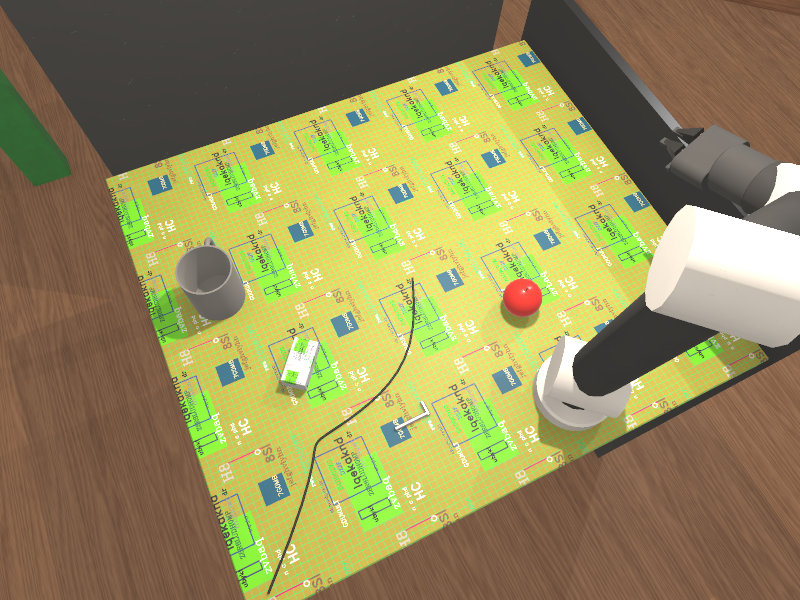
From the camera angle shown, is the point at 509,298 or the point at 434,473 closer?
the point at 434,473

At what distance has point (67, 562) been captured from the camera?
1.694 metres

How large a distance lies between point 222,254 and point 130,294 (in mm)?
1235

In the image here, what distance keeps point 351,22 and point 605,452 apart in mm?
1393

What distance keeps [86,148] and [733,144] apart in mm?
2275

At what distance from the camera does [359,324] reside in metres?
1.049

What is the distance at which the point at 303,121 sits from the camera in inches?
48.74

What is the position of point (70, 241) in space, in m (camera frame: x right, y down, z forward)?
(-1.184, -0.210, 2.133)

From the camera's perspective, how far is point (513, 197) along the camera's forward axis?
117.5cm

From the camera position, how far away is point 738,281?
19.07 inches

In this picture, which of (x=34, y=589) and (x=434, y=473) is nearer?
(x=434, y=473)

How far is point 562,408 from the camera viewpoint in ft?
3.154

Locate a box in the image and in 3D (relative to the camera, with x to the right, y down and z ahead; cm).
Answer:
(300, 363), at (-16.5, 10.5, 98.3)

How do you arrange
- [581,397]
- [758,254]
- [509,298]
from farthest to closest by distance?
1. [509,298]
2. [581,397]
3. [758,254]

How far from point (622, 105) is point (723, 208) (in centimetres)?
28.4

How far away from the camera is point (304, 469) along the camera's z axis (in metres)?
0.941

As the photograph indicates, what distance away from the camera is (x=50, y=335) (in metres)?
1.980

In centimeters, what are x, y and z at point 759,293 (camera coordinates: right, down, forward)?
(29.3, -0.5, 48.4)
